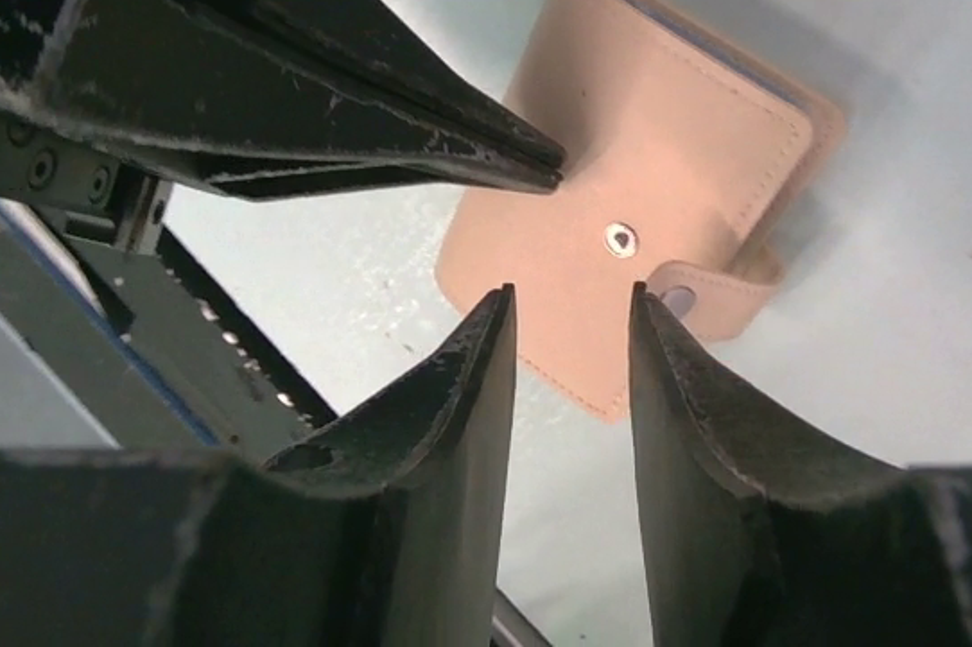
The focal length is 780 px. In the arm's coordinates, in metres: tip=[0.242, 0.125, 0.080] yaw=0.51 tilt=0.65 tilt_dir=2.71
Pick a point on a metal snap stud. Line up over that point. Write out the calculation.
Metal snap stud: at (621, 242)
Where the gripper would land: (649, 220)
Offset right in the image ≈ -0.007 m
Offset up in the image ≈ -0.006 m
Image right, in the arm's axes = (cos(yaw), sin(yaw)) = (cos(0.51), sin(0.51)) = (0.873, 0.488)
Image up, in the arm's axes = (-sin(yaw), cos(yaw)) = (-0.488, 0.873)
Move = offset right × image right + offset up × image up = -0.007 × (0.873, 0.488) + (-0.006) × (-0.488, 0.873) = (-0.003, -0.009) m
New position = tip + move = (0.242, 0.125) + (-0.003, -0.009) = (0.239, 0.116) m
Length of the move = √((-0.003)² + (-0.009)²) = 0.009 m
Lined up to begin with (within 0.02 m)? 0.009 < 0.02, so yes
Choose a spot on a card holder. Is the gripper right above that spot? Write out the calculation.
Card holder: at (696, 135)
Where the gripper would land: (649, 220)
Offset right in the image ≈ 0.010 m
Offset up in the image ≈ 0.023 m
Image right, in the arm's axes = (cos(yaw), sin(yaw)) = (cos(0.51), sin(0.51)) = (0.873, 0.488)
Image up, in the arm's axes = (-sin(yaw), cos(yaw)) = (-0.488, 0.873)
Move = offset right × image right + offset up × image up = 0.010 × (0.873, 0.488) + 0.023 × (-0.488, 0.873) = (-0.002, 0.025) m
New position = tip + move = (0.242, 0.125) + (-0.002, 0.025) = (0.240, 0.150) m
Length of the move = √((-0.002)² + 0.025²) = 0.025 m
Lined up (within 0.02 m)? 0.025 ≥ 0.02, so no
